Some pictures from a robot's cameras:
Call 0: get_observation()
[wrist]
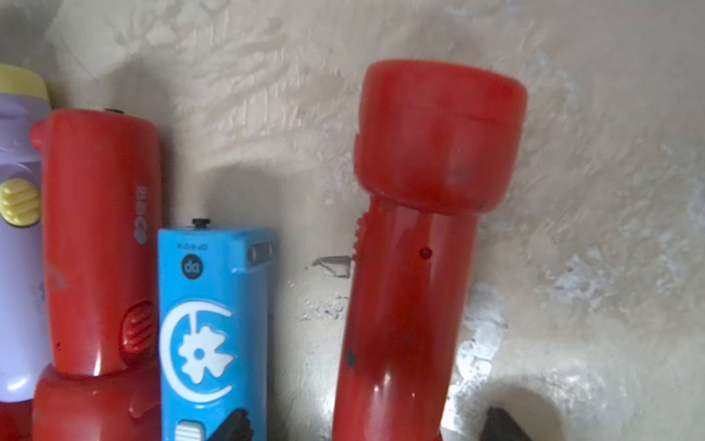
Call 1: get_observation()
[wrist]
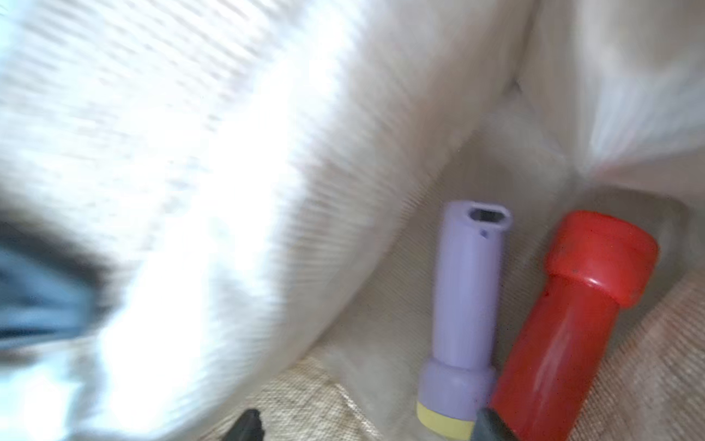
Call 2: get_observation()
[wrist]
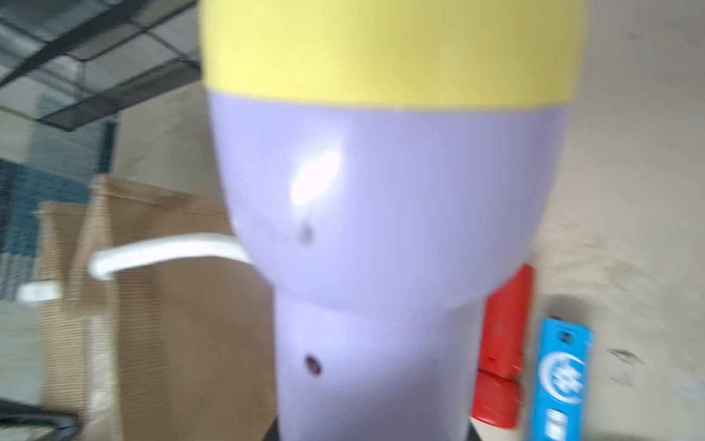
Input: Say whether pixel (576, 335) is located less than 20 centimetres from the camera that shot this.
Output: nope
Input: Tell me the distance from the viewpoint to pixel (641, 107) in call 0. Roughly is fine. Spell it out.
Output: eleven centimetres
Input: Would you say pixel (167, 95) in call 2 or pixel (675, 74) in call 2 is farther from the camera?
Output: pixel (167, 95) in call 2
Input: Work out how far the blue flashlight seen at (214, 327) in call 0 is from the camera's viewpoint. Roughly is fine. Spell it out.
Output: twelve centimetres
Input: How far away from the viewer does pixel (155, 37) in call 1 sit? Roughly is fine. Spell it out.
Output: seven centimetres
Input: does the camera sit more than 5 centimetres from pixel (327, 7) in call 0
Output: yep
